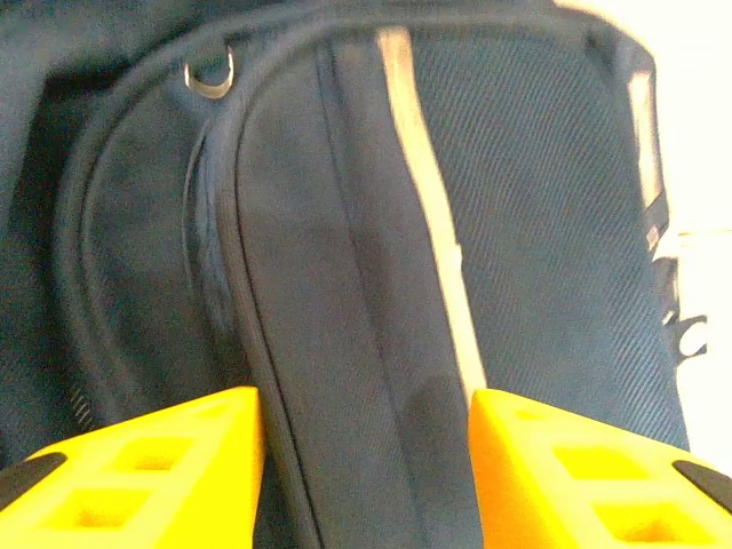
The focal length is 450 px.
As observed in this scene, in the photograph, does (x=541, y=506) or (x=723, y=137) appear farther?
(x=723, y=137)

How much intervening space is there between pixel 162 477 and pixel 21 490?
1.7cm

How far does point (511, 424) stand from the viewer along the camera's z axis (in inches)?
2.91

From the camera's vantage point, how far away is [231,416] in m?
0.08

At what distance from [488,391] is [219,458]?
0.05 m

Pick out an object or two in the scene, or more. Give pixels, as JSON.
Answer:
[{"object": "small metal ring", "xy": [208, 74]}]

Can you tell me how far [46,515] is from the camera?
0.05 m

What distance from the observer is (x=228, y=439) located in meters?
0.07

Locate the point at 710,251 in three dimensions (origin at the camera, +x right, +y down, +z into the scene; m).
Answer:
(0.507, -0.031, 0.648)

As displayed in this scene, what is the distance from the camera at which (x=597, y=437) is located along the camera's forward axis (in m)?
0.07

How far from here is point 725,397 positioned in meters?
0.60

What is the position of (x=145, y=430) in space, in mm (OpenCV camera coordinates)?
(-35, 25, 71)

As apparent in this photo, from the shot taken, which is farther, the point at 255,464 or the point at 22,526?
the point at 255,464

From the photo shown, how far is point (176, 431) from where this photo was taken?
7.1 cm

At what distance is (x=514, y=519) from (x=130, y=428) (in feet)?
0.20

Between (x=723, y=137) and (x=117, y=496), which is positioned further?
(x=723, y=137)

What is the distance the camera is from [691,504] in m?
0.05

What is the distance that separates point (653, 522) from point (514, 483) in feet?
0.06
